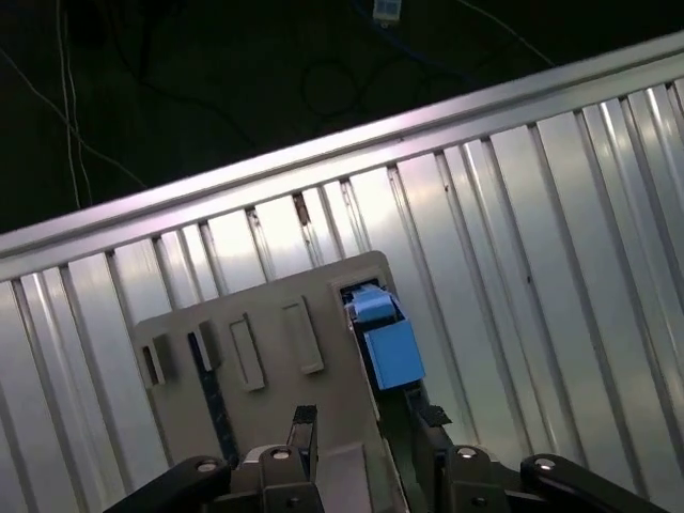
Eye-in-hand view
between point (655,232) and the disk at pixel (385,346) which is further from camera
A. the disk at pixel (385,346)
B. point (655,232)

B

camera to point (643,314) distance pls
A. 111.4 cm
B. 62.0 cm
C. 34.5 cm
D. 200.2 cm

C

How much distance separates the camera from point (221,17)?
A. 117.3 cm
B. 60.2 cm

A

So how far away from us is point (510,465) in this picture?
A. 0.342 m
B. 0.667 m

A

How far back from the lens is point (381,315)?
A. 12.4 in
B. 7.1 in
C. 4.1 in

B

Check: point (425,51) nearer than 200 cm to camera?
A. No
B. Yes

B

